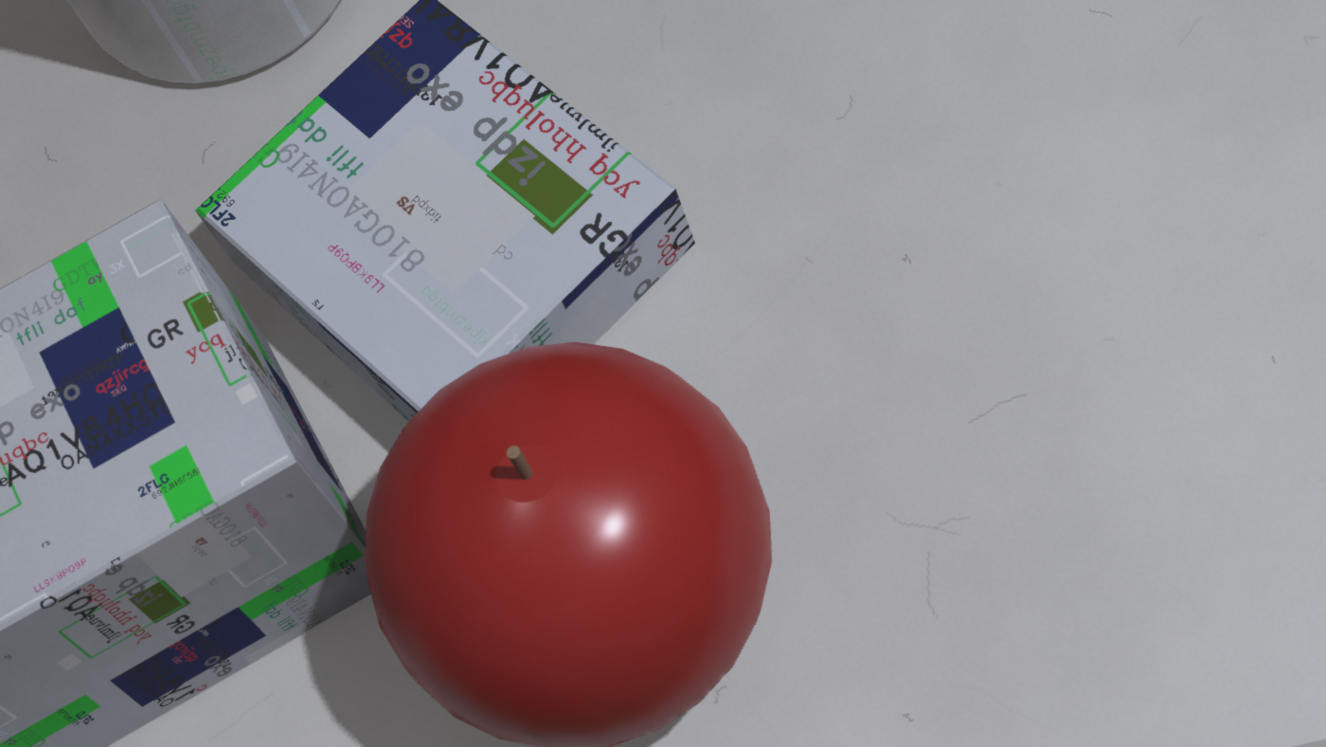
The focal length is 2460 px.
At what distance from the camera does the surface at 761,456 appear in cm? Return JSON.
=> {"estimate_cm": 53}
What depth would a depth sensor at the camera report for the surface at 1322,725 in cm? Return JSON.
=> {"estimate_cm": 48}
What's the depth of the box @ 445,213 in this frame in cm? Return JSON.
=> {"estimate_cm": 54}
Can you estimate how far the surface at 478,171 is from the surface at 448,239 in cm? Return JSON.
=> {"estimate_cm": 2}
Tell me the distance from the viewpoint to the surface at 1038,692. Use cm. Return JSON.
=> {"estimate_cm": 50}
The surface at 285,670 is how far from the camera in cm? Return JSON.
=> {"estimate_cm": 53}
